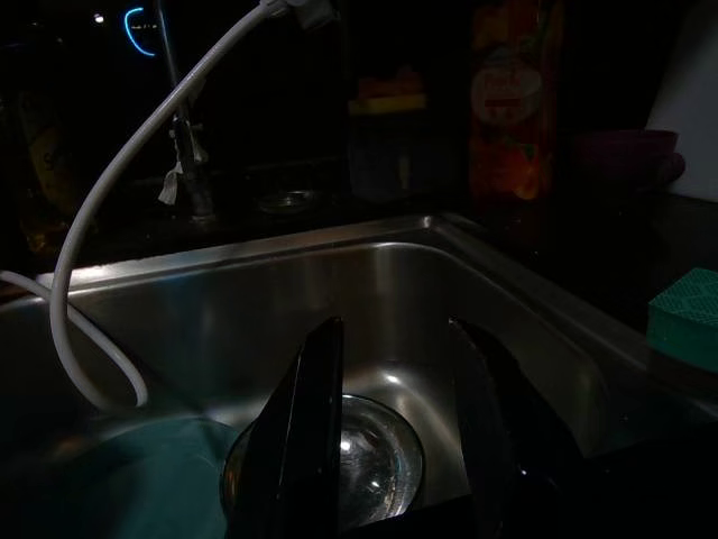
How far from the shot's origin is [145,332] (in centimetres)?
49.1

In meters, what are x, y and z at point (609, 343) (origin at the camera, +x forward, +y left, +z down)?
(0.284, -0.156, 0.051)

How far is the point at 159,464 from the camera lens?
18.87 inches

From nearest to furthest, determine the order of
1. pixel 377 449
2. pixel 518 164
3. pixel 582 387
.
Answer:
pixel 582 387
pixel 377 449
pixel 518 164

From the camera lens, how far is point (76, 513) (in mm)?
428

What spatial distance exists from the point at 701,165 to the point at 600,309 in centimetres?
29.2

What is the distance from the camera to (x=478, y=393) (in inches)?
3.48

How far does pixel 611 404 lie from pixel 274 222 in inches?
14.90

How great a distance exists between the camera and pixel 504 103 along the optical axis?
480mm

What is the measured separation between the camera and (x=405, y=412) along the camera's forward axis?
0.506 metres

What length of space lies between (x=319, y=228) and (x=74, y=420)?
34.1cm

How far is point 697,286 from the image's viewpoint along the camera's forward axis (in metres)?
0.246

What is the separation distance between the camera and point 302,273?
0.513 m

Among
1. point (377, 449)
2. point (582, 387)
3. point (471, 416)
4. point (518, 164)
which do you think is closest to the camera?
point (471, 416)

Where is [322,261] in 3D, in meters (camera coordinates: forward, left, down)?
(0.515, 0.042, 0.000)

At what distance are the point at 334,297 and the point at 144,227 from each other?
0.243 m

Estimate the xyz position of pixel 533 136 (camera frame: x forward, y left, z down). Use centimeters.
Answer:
(47.9, -18.3, -13.1)

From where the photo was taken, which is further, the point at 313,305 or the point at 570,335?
the point at 313,305

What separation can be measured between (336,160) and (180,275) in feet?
0.830

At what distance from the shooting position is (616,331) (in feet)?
0.933

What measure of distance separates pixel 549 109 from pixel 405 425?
0.350 m

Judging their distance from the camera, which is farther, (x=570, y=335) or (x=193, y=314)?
(x=193, y=314)
